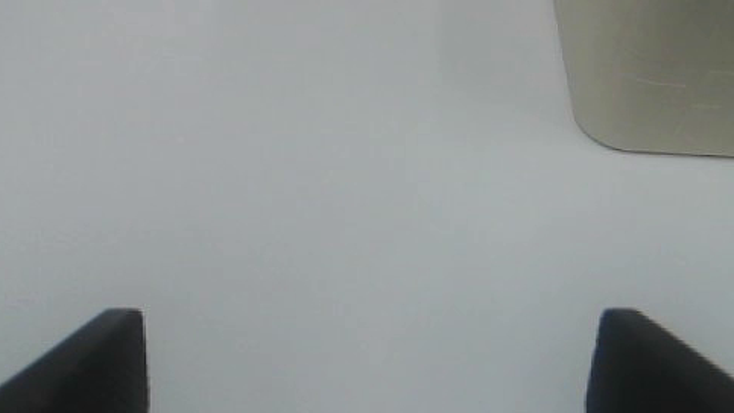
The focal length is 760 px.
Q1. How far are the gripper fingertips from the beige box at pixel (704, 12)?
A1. 12.8 inches

